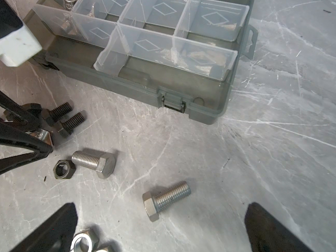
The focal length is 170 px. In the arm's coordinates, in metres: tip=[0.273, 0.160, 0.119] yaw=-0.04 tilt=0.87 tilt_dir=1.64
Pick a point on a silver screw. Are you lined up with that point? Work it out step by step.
Silver screw: pixel (166, 197)
Going straight down, the gripper lands at: (169, 201)
Error right in the picture ≈ -0.003 m
Error up in the picture ≈ 0.003 m
Picture right, in the arm's axes = (cos(yaw), sin(yaw)) = (cos(-0.04), sin(-0.04)) = (0.999, -0.040)
Picture up, in the arm's axes = (-sin(yaw), cos(yaw)) = (0.040, 0.999)
Move = error right × picture right + error up × picture up = -0.003 × (0.999, -0.040) + 0.003 × (0.040, 0.999) = (-0.003, 0.003) m
New position = tip + move = (0.273, 0.160) + (-0.003, 0.003) = (0.270, 0.163) m
Distance to move = √((-0.003)² + 0.003²) = 0.004 m
Lined up (within 0.02 m)? 0.004 < 0.02, so yes
